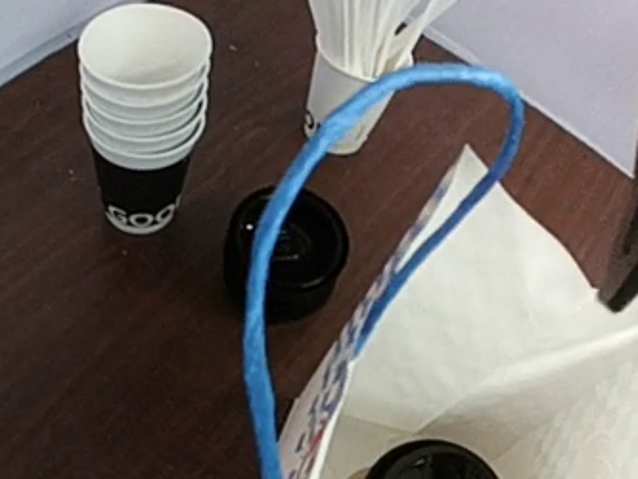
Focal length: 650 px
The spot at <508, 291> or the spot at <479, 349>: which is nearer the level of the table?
It's the spot at <479, 349>.

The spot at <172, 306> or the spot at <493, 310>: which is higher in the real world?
The spot at <493, 310> is higher.

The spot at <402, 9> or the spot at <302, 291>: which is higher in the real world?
It's the spot at <402, 9>.

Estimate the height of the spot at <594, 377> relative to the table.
It's 184 millimeters up.

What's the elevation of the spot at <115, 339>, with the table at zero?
Its height is 0 millimeters.

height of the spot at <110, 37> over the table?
It's 168 millimeters up.

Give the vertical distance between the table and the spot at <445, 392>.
Its height is 109 millimeters.

